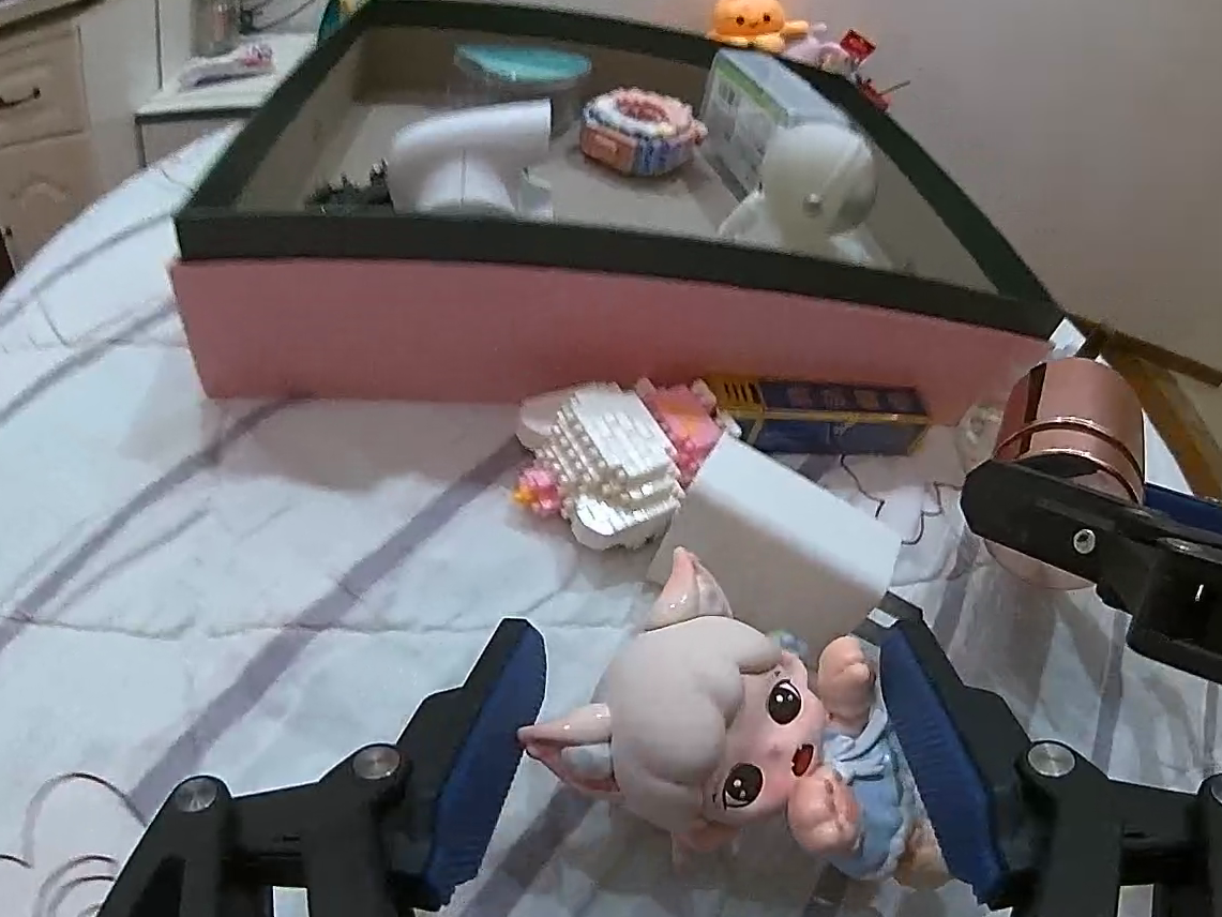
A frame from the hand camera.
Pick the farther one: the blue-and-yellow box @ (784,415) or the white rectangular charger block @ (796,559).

The blue-and-yellow box.

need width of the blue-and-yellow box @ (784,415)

~2.2 cm.

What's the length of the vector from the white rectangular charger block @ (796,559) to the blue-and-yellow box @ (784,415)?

~6.4 cm.

